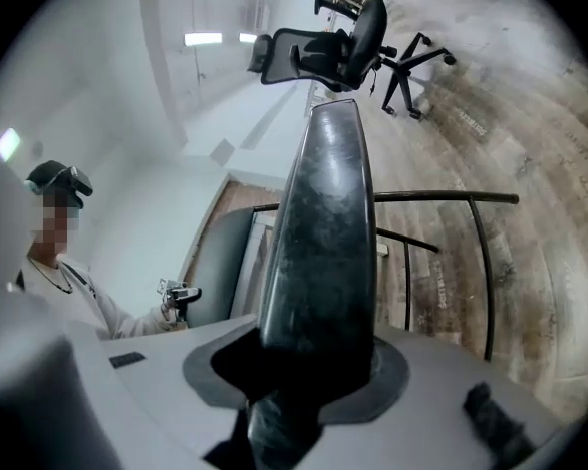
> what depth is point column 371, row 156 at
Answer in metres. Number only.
1.15
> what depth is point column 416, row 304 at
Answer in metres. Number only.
0.48
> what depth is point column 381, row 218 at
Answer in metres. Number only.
0.89
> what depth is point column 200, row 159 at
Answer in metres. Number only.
1.55
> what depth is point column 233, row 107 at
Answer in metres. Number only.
2.65
